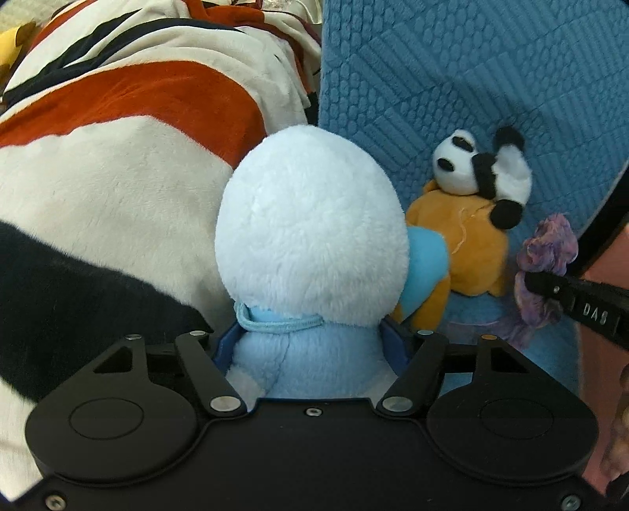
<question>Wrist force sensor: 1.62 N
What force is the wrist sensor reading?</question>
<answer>The wrist force sensor reads 1.62 N.</answer>
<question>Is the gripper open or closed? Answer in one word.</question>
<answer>Open</answer>
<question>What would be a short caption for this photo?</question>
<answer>Gripper around a plush toy</answer>
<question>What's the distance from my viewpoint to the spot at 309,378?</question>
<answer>around 0.108 meters</answer>
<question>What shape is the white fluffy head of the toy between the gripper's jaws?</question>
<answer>Round, like a ball</answer>
